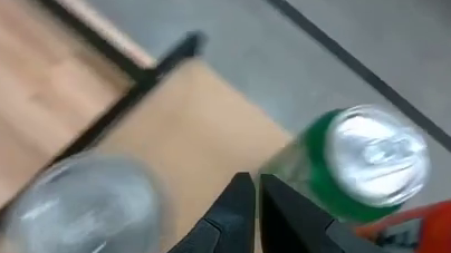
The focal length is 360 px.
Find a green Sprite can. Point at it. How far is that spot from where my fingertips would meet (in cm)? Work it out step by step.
Where the fingertips would meet: at (264, 192), depth: about 10.9 cm
Green Sprite can: at (354, 163), depth: about 18.0 cm
Forward = object depth - fingertip depth = 18.0 - 10.9 = 7.1 cm
Right of the fingertips: about 5.1 cm
Down from the fingertips: about -0.2 cm
Total distance = sqrt(forward^2 + right^2 + down^2) = sqrt(7.1^2 + 5.1^2 + (-0.2)^2) = 8.7 cm
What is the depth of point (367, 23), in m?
1.806
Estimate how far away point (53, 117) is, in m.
0.418
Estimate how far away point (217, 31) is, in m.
1.571
